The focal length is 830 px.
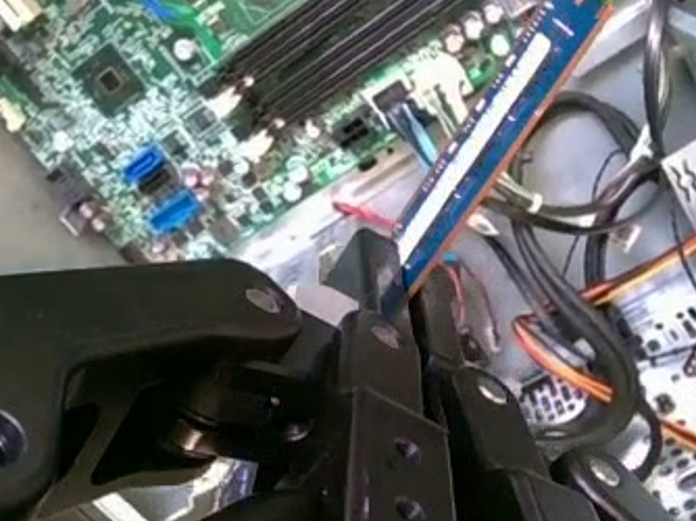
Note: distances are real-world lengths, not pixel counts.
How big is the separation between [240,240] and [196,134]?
0.167ft

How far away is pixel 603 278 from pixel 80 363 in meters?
0.296

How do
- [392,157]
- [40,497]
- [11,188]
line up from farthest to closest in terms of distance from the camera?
[392,157] > [11,188] > [40,497]

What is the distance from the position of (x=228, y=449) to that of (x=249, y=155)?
0.254 meters

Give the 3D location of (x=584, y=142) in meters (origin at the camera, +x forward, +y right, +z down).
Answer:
(0.365, 0.104, -0.051)

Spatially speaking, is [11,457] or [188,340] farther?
[188,340]

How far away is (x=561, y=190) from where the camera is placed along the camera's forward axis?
372 millimetres

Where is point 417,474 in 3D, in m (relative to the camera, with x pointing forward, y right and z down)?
(0.088, 0.008, 0.023)

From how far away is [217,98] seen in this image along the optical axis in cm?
32.4

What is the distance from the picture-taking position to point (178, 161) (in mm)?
352

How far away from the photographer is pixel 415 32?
325 millimetres

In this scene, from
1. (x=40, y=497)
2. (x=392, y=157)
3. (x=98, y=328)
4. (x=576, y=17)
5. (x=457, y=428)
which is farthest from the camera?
(x=392, y=157)

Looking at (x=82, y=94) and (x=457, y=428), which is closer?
(x=457, y=428)

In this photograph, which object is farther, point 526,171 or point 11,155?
point 526,171

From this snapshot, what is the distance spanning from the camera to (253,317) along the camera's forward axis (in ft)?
0.361

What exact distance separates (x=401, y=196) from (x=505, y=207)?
5.6 centimetres

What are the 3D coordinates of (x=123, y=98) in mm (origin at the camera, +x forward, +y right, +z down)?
(341, -91, -65)

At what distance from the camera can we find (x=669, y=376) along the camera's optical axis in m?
0.364

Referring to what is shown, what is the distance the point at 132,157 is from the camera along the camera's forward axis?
35.0 cm

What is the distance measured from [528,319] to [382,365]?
0.882 ft

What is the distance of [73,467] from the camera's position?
8.9cm

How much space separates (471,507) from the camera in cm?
10.2
